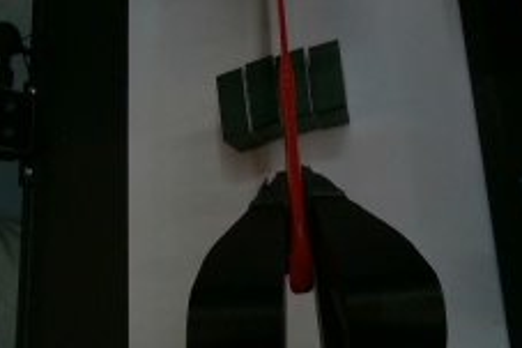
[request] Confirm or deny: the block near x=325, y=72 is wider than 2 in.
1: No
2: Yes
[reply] 1: No
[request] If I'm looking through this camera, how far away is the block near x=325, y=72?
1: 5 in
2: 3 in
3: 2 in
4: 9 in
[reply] 4: 9 in
